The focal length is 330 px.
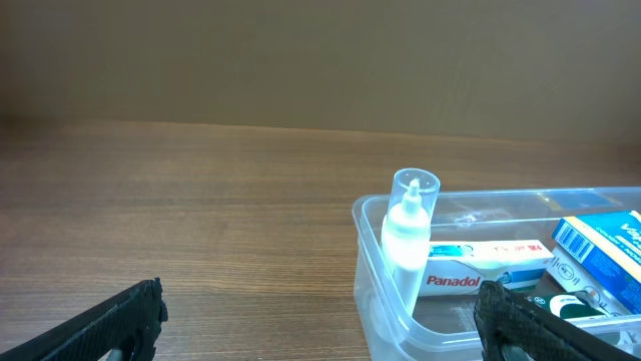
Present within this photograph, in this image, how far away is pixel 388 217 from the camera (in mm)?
226

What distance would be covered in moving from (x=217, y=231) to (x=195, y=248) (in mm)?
32

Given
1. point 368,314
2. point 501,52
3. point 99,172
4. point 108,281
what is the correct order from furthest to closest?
point 501,52 > point 99,172 > point 108,281 > point 368,314

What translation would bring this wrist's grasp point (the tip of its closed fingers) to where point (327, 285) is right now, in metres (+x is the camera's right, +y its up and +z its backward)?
(0.007, -0.064, -0.213)

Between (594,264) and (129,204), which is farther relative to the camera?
(129,204)

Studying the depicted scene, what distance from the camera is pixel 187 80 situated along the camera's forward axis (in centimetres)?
55.3

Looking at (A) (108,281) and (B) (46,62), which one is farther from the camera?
(B) (46,62)

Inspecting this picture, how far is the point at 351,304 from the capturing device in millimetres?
292

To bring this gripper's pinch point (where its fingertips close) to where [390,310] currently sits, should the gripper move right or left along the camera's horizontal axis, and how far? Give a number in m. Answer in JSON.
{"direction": "right", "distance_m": 0.040}

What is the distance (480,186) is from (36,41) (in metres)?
0.72

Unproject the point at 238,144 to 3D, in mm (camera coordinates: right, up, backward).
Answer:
(-136, 61, -540)

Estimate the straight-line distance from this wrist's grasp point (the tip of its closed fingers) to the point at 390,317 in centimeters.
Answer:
10.7

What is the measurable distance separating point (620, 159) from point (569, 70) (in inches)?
7.57

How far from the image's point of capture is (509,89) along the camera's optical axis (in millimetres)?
586

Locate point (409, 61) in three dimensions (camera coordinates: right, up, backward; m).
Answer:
(0.150, 0.204, -0.551)

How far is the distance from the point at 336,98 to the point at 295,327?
414 millimetres

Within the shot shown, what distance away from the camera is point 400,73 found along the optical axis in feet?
1.84

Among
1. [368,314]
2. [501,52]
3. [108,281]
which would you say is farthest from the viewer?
[501,52]

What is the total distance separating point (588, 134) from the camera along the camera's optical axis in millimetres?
646

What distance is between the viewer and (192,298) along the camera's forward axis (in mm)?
287

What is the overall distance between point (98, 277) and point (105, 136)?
1.057ft

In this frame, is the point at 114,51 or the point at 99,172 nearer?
the point at 99,172

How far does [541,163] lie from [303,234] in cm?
45.2

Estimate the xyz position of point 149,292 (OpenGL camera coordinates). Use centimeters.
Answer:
(-4.7, -3.0, -8.8)

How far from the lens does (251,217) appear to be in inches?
15.20

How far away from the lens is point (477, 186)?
481 millimetres

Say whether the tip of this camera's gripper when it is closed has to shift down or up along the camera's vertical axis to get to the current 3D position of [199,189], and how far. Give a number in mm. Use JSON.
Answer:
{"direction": "up", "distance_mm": 24}
